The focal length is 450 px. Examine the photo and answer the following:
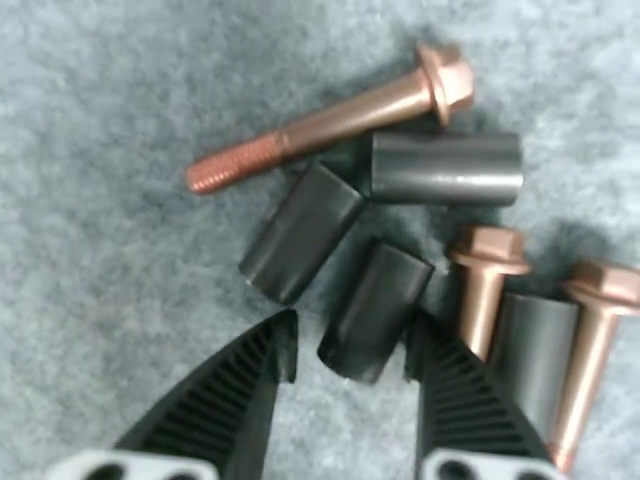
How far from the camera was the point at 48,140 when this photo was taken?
0.12 metres

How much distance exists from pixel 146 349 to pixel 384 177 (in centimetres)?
8.0

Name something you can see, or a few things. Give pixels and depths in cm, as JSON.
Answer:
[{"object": "sleeve", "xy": [376, 311], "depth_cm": 10.5}]

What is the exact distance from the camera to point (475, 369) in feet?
0.32

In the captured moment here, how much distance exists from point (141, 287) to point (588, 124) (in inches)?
4.77

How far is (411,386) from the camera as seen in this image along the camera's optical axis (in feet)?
0.39

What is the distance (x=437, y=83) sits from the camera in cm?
9.8

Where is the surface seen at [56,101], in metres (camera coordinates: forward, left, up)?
(0.120, 0.073, 0.037)

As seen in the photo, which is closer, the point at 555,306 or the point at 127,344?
the point at 555,306

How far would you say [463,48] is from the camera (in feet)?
0.36

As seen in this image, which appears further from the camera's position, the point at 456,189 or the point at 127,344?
the point at 127,344

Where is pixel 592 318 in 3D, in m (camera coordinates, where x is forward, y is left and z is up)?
(0.104, -0.060, -0.018)

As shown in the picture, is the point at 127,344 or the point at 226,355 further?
the point at 127,344

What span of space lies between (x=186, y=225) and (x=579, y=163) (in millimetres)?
100

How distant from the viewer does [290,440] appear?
124 millimetres

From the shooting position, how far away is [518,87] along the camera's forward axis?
0.11m

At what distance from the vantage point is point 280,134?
110 millimetres
